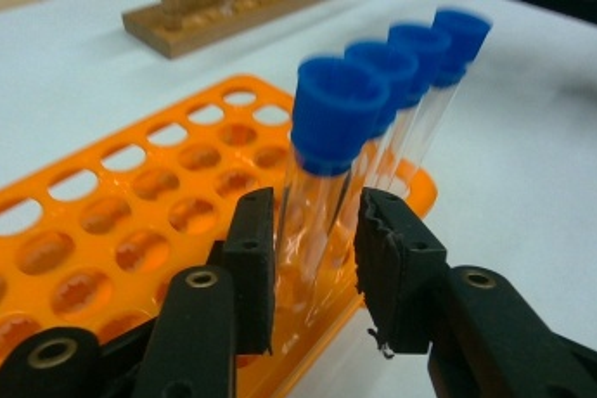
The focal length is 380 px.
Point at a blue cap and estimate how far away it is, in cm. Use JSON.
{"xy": [353, 82], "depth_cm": 6.6}
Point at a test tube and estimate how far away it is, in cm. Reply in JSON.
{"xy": [345, 125], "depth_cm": 6.2}
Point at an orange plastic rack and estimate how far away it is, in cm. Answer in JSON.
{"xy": [61, 255], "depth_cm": 13.0}
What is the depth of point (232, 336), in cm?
5.8
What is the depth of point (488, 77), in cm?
32.3
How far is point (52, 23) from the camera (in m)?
0.33
